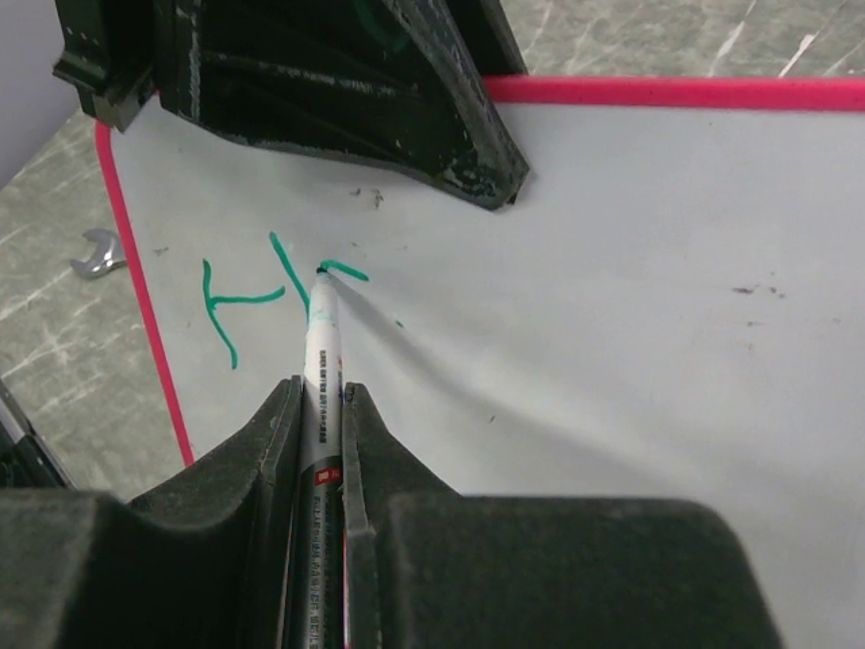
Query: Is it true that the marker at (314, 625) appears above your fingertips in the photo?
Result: Nope.
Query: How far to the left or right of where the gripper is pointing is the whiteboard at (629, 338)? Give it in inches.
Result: Looks like 3.3 in right.
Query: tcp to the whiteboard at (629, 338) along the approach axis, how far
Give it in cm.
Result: Approx. 1.8 cm.
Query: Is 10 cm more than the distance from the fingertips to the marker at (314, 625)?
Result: yep
